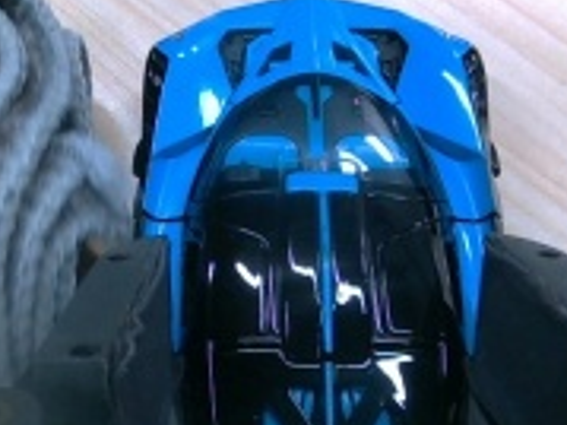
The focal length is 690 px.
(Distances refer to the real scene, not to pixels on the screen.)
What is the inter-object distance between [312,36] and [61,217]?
66 mm

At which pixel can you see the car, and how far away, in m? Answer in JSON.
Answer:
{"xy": [324, 283], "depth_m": 0.101}

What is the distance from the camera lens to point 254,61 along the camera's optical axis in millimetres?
140

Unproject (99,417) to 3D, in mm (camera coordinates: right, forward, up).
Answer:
(-18, 65, -20)

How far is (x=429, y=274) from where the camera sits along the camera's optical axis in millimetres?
104

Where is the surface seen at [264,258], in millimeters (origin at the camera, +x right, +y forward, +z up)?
(-3, 105, -7)

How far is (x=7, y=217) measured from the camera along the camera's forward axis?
3.80 inches

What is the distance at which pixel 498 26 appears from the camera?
6.81 inches

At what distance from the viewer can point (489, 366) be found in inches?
3.52

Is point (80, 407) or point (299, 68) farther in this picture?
point (299, 68)

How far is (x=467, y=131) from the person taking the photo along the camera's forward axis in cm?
12.8

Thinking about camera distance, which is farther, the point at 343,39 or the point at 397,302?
the point at 343,39

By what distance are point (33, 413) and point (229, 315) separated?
4.4 centimetres

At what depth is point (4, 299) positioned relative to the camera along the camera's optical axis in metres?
0.098

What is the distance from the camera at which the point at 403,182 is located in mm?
117

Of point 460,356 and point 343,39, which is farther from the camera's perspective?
point 343,39

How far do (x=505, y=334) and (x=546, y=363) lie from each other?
10 mm
